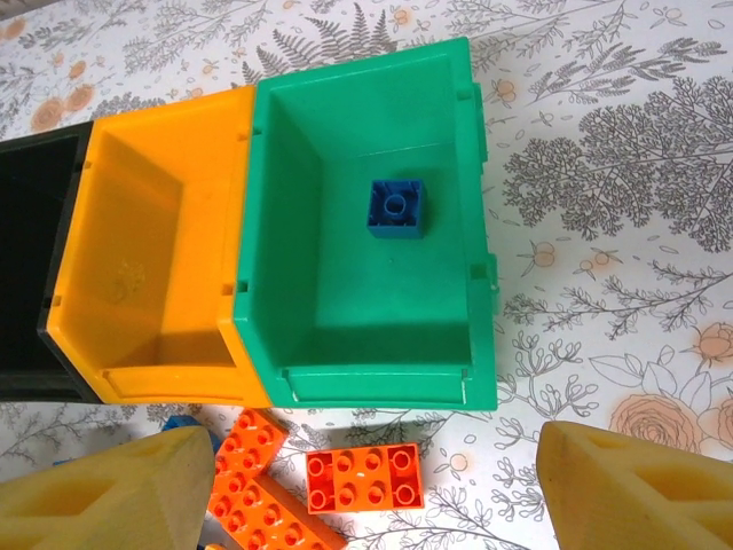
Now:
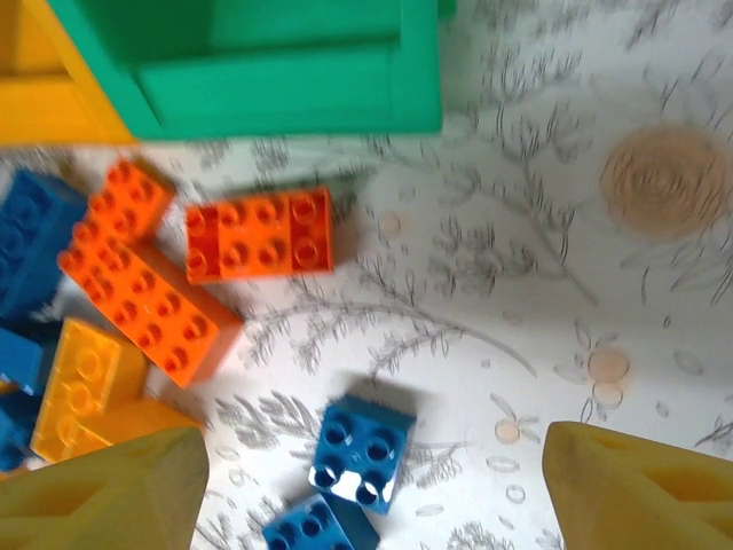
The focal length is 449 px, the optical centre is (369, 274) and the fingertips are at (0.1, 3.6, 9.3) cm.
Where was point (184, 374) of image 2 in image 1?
out of view
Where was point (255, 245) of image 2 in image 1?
[363, 486]
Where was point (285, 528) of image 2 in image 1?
out of view
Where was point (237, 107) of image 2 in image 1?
[353, 392]
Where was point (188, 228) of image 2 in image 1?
[308, 469]
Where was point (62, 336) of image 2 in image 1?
out of view
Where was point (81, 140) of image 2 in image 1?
[227, 401]
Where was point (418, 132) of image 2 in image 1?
[481, 409]
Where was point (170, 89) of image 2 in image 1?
[307, 382]
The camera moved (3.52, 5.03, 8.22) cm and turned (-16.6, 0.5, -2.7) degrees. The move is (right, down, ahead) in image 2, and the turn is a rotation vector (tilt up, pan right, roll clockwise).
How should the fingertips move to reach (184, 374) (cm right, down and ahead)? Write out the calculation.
Match in image 1: out of view, so can't triangulate
Estimated depth ≈ 18.2 cm
Right of the camera = (x - centre x) · depth / focal length = (184 - 369) · 18.2 / 449 = -7.5 cm
Down from the camera = (y - centre y) · depth / focal length = (374 - 274) · 18.2 / 449 = 4.1 cm
From the fingertips = (right, down, depth) - fingertips = (-7.5, 4.1, 18.2) - (0.1, 3.6, 9.3) = (-7.6, 0.5, 8.9) cm
Would closing now pinch that exact spot? no
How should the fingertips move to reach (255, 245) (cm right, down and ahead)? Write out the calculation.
Match in image 1: (363, 486)
Lens distortion: small
With the camera's turn undone = (363, 486) rotated by (16.6, -0.5, 2.7) degrees = (354, 342)
Disparity in x = 354 - 255 = 99 px
Pixels from centre = 354 - 369 = -15 px
Depth = (focal length · move right - pixels from centre · move ahead) / disparity = (449 · 3.52 - (-15) · 8.22) / 99 = (1580.48 - (-123.3)) / 99 = 1703.78 / 99 = 17.2 cm
Right of the camera = (x - centre x) · depth / focal length = (255 - 369) · 17.2 / 449 = -4.4 cm
Down from the camera = (y - centre y) · depth / focal length = (245 - 274) · 17.2 / 449 = -1.1 cm
From the fingertips = (right, down, depth) - fingertips = (-4.4, -1.1, 17.2) - (0.1, 3.6, 9.3) = (-4.5, -4.7, 7.9) cm
Would closing now pinch that exact spot? no
